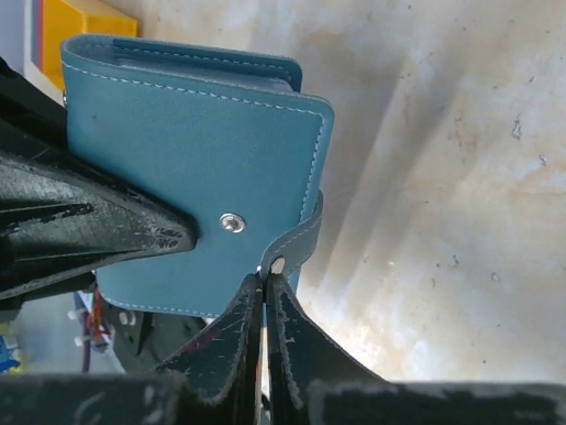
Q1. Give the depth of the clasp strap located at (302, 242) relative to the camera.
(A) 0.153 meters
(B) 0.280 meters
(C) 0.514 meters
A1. A

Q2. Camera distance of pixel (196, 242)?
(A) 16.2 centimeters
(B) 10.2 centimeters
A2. A

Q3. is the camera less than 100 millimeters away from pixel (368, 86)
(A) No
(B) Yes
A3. A

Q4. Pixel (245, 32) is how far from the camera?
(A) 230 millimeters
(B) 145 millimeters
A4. A

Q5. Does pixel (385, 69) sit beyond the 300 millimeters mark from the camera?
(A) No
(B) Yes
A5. A

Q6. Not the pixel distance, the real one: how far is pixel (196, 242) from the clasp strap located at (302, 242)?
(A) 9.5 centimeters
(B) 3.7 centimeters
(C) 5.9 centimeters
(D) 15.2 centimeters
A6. B

